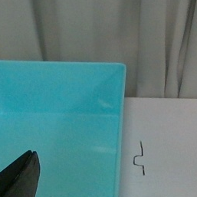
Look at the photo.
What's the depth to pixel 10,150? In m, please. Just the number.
0.489

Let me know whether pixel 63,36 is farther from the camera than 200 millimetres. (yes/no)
yes

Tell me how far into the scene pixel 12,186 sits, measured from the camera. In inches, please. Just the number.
3.3

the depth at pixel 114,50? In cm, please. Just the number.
56.4

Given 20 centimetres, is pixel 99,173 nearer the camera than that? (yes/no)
no

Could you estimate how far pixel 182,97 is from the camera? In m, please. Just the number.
0.598

